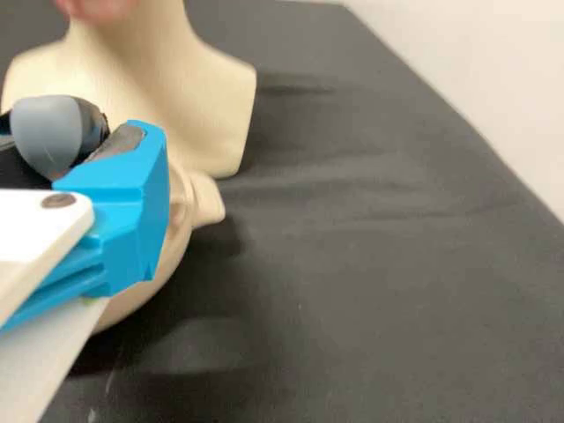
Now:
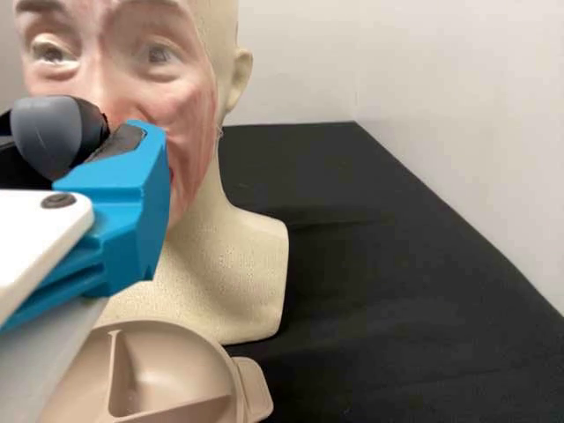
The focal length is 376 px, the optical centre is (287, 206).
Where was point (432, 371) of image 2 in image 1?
[382, 210]
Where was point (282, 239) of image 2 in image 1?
[249, 80]
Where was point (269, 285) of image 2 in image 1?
[231, 122]
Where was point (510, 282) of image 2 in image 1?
[471, 149]
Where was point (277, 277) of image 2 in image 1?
[240, 116]
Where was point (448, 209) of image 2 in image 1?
[425, 86]
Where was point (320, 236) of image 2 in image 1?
[291, 99]
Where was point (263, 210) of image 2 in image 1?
hidden
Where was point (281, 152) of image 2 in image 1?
[259, 22]
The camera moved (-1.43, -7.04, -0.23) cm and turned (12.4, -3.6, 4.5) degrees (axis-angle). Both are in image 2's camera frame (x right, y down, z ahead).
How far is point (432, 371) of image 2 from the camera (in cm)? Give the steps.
In image 1: (382, 210)
Lens distortion: small
Corrected for the turn = (382, 210) rotated by (-12.4, 3.6, -4.5) degrees = (414, 285)
Disparity in y = 285 - 371 = -86 px
Pixels from centre = 285 - 206 = 79 px
Depth = (focal length * move down - pixels from centre * move ahead) / disparity = (376 * (-7.04) - 79 * (-0.23)) / (-86) = (-2647.04 - (-18.17)) / (-86) = -2628.87 / (-86) = 30.6 cm
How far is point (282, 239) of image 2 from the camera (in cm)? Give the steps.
In image 1: (249, 80)
Lens distortion: small
Corrected for the turn = (249, 80) rotated by (-12.4, 3.6, -4.5) degrees = (268, 168)
Disparity in y = 168 - 239 = -71 px
Pixels from centre = 168 - 206 = -38 px
Depth = (focal length * move down - pixels from centre * move ahead) / disparity = (376 * (-7.04) - (-38) * (-0.23)) / (-71) = (-2647.04 - 8.74) / (-71) = -2655.78 / (-71) = 37.4 cm
